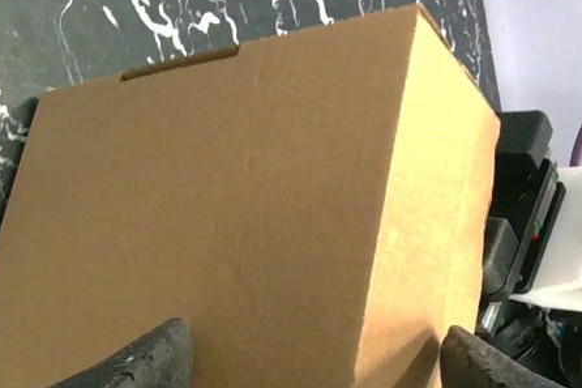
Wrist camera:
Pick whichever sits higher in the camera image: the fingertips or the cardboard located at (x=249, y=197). the cardboard located at (x=249, y=197)
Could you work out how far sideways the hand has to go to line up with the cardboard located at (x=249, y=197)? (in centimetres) left by 1.7 cm
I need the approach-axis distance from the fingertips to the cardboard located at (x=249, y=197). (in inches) 1.0 in
